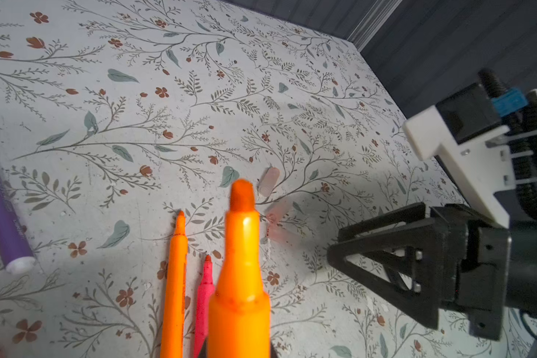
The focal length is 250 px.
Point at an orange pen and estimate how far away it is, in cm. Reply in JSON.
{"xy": [238, 314], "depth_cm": 5.6}
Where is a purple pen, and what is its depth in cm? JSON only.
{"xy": [12, 244], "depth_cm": 15.9}
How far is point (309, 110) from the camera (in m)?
0.423
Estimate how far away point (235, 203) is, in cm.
6.1
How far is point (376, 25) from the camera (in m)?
0.682
